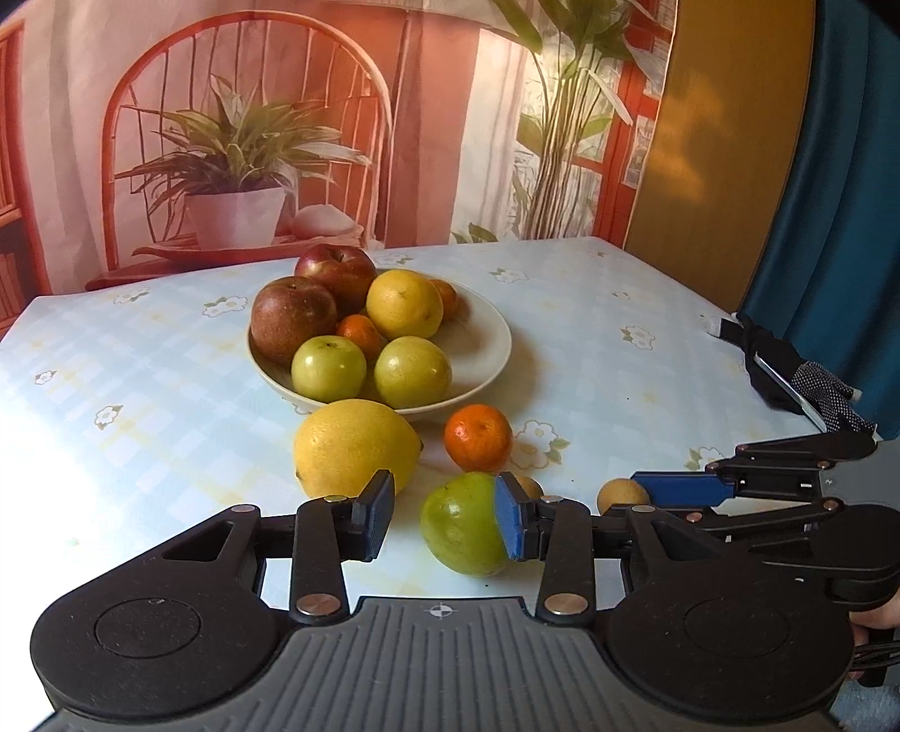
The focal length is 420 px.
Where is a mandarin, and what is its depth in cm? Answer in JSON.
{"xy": [478, 437], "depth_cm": 21.2}
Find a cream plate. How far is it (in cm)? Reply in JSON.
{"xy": [484, 361], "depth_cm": 29.2}
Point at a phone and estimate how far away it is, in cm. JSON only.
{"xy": [790, 391], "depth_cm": 30.3}
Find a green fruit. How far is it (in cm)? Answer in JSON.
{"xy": [462, 530], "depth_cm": 14.1}
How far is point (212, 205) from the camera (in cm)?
44.1
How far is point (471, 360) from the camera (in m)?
0.295
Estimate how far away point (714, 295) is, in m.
0.731
